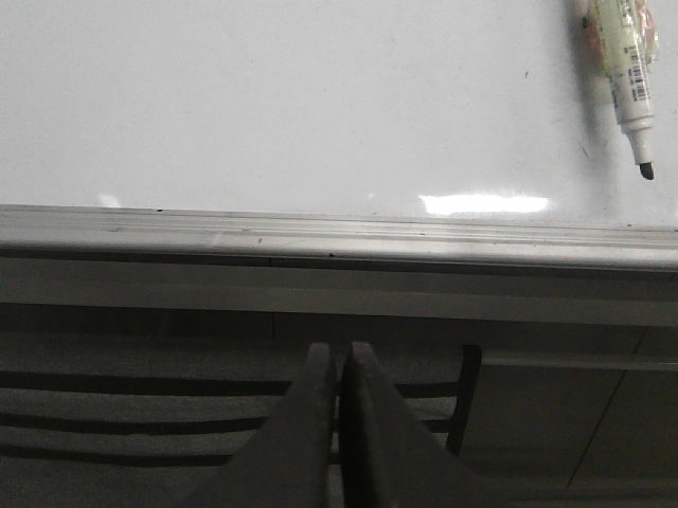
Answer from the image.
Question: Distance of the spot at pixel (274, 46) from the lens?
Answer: 24.7 cm

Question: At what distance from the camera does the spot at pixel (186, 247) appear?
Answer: 24.4 cm

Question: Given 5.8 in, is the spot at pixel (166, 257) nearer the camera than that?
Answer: no

